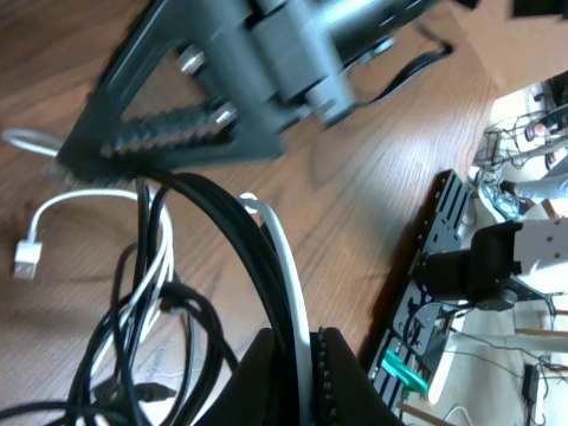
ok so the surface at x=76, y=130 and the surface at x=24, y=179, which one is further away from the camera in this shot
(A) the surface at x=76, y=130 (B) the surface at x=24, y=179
B
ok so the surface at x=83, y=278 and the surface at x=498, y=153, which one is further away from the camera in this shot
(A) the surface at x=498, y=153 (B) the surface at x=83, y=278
A
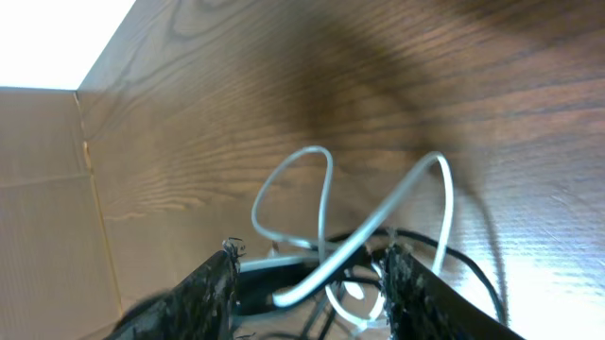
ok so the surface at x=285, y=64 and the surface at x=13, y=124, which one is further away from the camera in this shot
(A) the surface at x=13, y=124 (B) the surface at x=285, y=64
A
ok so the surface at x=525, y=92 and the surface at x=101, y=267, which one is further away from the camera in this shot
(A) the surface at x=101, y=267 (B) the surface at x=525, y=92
A
